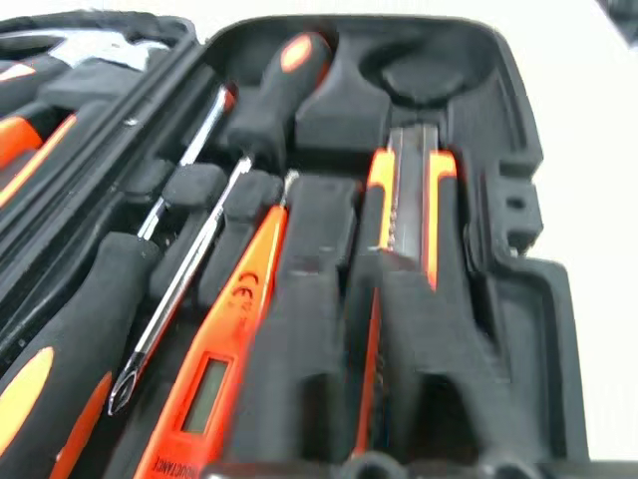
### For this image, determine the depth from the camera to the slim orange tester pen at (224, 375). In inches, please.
3.7 in.

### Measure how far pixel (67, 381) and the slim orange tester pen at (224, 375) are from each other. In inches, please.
1.5 in.

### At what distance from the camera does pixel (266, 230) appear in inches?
4.7 in.

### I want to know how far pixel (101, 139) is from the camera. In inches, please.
5.7 in.

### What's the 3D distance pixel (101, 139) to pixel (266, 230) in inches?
3.1 in.

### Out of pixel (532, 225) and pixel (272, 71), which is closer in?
Pixel (532, 225).

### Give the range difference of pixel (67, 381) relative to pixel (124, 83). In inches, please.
-3.3 in.

